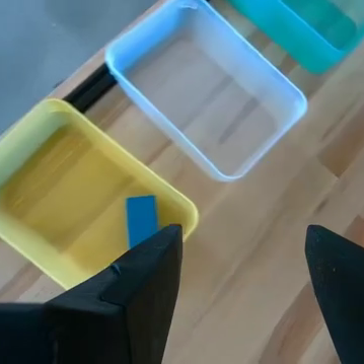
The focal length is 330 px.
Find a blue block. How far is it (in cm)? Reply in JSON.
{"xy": [139, 219], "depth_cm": 32.9}
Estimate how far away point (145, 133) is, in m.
0.377
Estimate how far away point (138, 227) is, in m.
0.328
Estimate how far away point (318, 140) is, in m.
0.406
